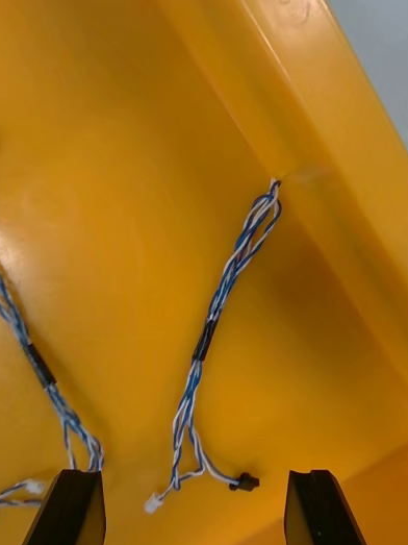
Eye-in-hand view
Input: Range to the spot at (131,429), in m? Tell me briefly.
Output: Approximately 0.183 m.
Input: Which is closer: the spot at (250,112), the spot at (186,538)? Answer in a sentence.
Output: The spot at (250,112) is the nearer one.
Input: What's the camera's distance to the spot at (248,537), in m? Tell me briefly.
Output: 0.200 m, roughly.
